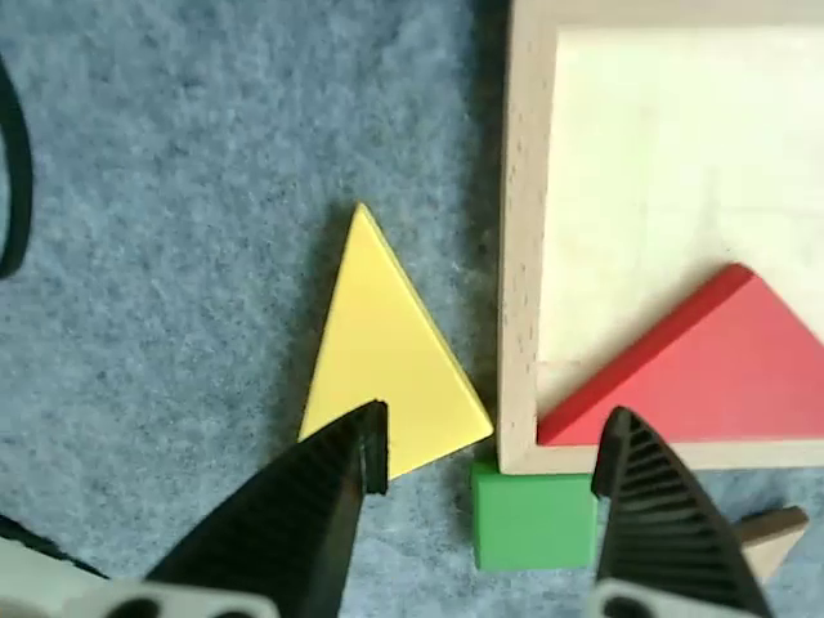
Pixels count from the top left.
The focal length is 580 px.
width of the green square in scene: 3.4 cm
